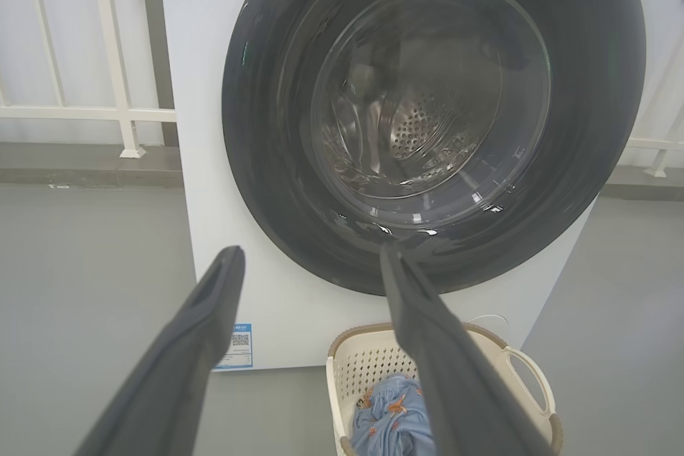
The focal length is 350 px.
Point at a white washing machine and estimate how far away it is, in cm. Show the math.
Position in the image: (410, 71)
Edge pixels: (181, 154), (619, 154)
Size in the image = 619 - 181 = 438 px
True size: about 54.1 cm
Depth = focal length * true size / size in the image = 350 * 54.1 / 438 = 43.2 cm
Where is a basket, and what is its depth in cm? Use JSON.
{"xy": [368, 358], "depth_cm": 59.1}
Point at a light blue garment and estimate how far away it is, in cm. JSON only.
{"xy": [397, 437], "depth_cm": 47.5}
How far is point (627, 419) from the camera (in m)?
0.607
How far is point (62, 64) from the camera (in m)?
1.149
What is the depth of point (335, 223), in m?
0.471
